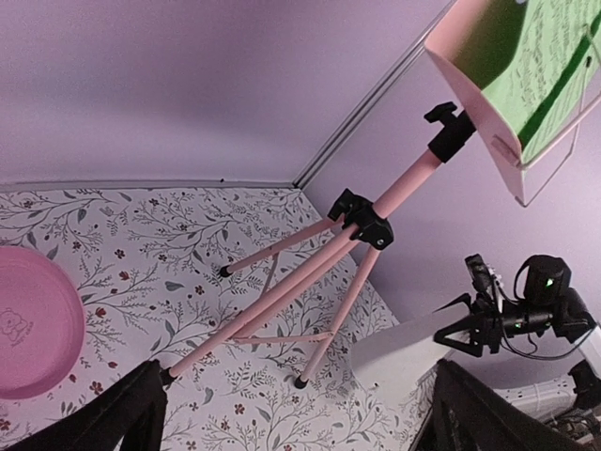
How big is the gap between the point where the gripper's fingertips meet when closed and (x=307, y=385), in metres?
0.460

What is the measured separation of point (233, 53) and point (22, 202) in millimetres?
426

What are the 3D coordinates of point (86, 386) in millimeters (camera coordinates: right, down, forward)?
(-249, 195, 288)

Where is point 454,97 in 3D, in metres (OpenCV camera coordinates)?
(0.410, -0.325, 0.729)

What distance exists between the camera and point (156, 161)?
58.0 centimetres

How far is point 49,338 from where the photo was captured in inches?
11.33

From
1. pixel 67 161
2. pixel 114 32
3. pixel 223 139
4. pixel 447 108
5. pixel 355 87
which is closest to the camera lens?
pixel 447 108

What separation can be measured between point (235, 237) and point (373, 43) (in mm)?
550

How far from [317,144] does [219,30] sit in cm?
51.7

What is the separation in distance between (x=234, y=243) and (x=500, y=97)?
1.891 feet

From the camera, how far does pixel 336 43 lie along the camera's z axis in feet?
2.003

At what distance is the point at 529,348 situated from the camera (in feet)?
2.102

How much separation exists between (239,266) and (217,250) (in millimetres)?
96

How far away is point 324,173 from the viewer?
3.201 ft

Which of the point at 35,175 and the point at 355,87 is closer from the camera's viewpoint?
the point at 35,175

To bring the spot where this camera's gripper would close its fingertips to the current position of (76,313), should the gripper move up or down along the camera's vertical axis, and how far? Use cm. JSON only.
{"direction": "down", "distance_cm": 6.3}

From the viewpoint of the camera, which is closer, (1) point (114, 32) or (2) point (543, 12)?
(2) point (543, 12)

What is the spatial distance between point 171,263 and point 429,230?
63.3 centimetres

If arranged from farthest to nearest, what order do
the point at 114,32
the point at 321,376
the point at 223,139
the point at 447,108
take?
1. the point at 223,139
2. the point at 321,376
3. the point at 114,32
4. the point at 447,108

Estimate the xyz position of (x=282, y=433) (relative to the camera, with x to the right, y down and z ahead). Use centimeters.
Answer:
(-2.3, 31.4, 40.3)

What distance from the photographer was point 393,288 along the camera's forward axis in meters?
0.864

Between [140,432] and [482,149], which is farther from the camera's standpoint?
[482,149]

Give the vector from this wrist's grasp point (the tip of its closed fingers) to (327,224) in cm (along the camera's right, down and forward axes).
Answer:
(3.3, -4.9, 26.9)

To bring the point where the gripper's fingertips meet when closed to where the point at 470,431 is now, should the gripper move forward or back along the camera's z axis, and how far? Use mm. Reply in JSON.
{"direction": "back", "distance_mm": 23}

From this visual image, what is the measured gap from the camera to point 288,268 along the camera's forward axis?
2.242 feet

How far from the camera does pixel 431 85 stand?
75.9 cm

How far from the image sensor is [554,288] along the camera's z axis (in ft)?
1.150
